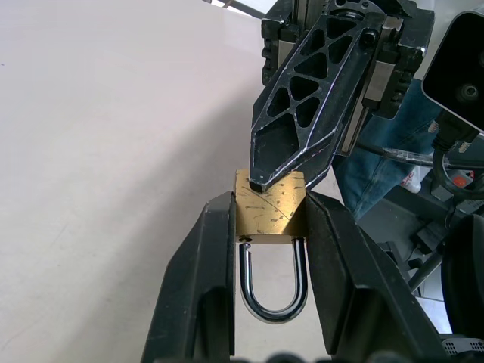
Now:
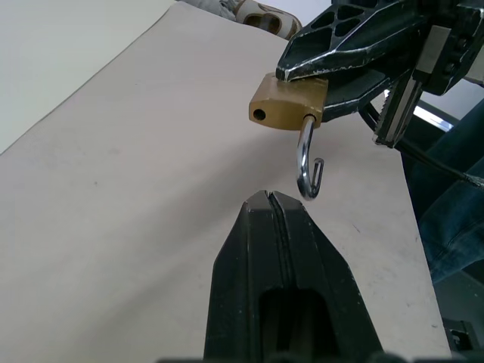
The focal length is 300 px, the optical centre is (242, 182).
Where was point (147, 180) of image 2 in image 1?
[39, 184]
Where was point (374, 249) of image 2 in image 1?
hidden
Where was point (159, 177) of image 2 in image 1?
[53, 177]
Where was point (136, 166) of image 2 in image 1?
[21, 170]
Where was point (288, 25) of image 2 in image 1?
out of view
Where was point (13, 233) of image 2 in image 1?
out of view
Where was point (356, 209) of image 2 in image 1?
hidden
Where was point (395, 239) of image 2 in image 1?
hidden
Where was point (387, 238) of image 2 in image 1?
hidden
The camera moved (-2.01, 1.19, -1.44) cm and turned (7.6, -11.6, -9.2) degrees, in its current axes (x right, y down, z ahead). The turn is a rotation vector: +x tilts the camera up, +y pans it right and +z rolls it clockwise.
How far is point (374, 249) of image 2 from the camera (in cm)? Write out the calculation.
Match in image 1: hidden, so can't triangulate
Depth ~ 24.4 cm
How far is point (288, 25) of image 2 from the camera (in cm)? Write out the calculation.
Match in image 1: out of view, so can't triangulate
Depth ~ 64.2 cm
